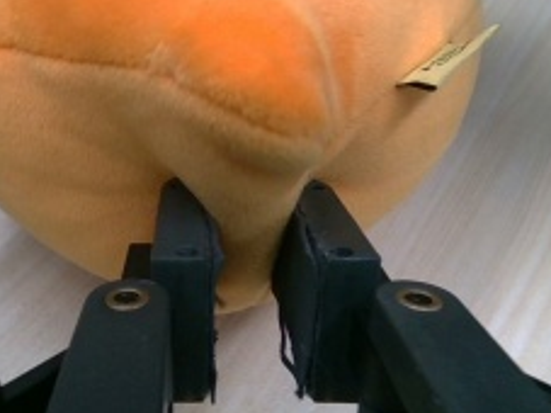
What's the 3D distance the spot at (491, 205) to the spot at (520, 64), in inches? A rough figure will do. Roughly 3 in.
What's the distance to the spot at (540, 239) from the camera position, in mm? Roughly 189 mm.
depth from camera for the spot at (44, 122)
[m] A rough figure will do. Roughly 0.09 m.
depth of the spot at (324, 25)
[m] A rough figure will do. Roughly 0.10 m.
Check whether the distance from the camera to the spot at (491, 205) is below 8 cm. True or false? False.
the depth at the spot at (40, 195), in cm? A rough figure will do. Roughly 10 cm.
